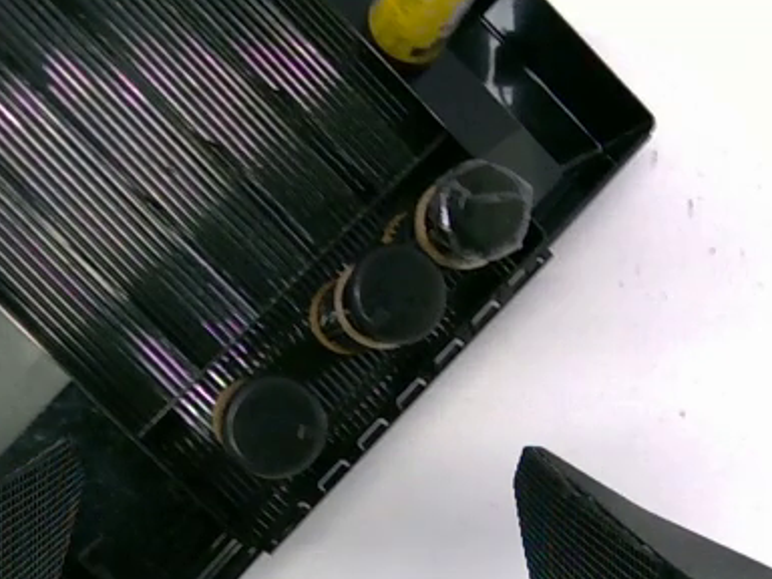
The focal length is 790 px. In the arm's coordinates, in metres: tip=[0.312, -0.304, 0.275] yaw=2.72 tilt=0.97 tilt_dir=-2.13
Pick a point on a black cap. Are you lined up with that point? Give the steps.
Black cap: pixel (272, 425)
Spot straight below the gripper: (234, 439)
Gap right in the picture ≈ 0.015 m
Gap up in the picture ≈ 0.006 m
Picture right, in the arm's axes = (cos(yaw), sin(yaw)) = (cos(2.72), sin(2.72)) = (-0.912, 0.409)
Picture up, in the arm's axes = (-sin(yaw), cos(yaw)) = (-0.409, -0.912)
Move = gap right × picture right + gap up × picture up = 0.015 × (-0.912, 0.409) + 0.006 × (-0.409, -0.912) = (-0.016, 0.001) m
New position = tip + move = (0.312, -0.304) + (-0.016, 0.001) = (0.296, -0.303) m
Length of the move = √((-0.016)² + 0.001²) = 0.016 m
Lined up (within 0.02 m)? 0.016 < 0.02, so yes
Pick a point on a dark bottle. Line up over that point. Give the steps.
Dark bottle: pixel (382, 304)
Spot straight below the gripper: (234, 439)
Gap right in the picture ≈ 0.057 m
Gap up in the picture ≈ 0.053 m
Picture right, in the arm's axes = (cos(yaw), sin(yaw)) = (cos(2.72), sin(2.72)) = (-0.912, 0.409)
Picture up, in the arm's axes = (-sin(yaw), cos(yaw)) = (-0.409, -0.912)
Move = gap right × picture right + gap up × picture up = 0.057 × (-0.912, 0.409) + 0.053 × (-0.409, -0.912) = (-0.074, -0.025) m
New position = tip + move = (0.312, -0.304) + (-0.074, -0.025) = (0.238, -0.329) m
Length of the move = √((-0.074)² + (-0.025)²) = 0.078 m
Already lined up (within 0.02 m)? 0.078 ≥ 0.02, so no
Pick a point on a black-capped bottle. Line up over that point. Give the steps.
Black-capped bottle: pixel (469, 220)
Spot straight below the gripper: (234, 439)
Gap right in the picture ≈ 0.093 m
Gap up in the picture ≈ 0.089 m
Picture right, in the arm's axes = (cos(yaw), sin(yaw)) = (cos(2.72), sin(2.72)) = (-0.912, 0.409)
Picture up, in the arm's axes = (-sin(yaw), cos(yaw)) = (-0.409, -0.912)
Move = gap right × picture right + gap up × picture up = 0.093 × (-0.912, 0.409) + 0.089 × (-0.409, -0.912) = (-0.121, -0.043) m
New position = tip + move = (0.312, -0.304) + (-0.121, -0.043) = (0.191, -0.347) m
Length of the move = √((-0.121)² + (-0.043)²) = 0.128 m
Already lined up (within 0.02 m)? 0.128 ≥ 0.02, so no
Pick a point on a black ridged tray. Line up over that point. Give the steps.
Black ridged tray: pixel (101, 93)
Spot straight below the gripper: (234, 439)
Gap right in the picture ≈ -0.064 m
Gap up in the picture ≈ 0.171 m
Picture right, in the arm's axes = (cos(yaw), sin(yaw)) = (cos(2.72), sin(2.72)) = (-0.912, 0.409)
Picture up, in the arm's axes = (-sin(yaw), cos(yaw)) = (-0.409, -0.912)
Move = gap right × picture right + gap up × picture up = -0.064 × (-0.912, 0.409) + 0.171 × (-0.409, -0.912) = (-0.012, -0.182) m
New position = tip + move = (0.312, -0.304) + (-0.012, -0.182) = (0.300, -0.486) m
Length of the move = √((-0.012)² + (-0.182)²) = 0.182 m
Already lined up (within 0.02 m)? 0.182 ≥ 0.02, so no
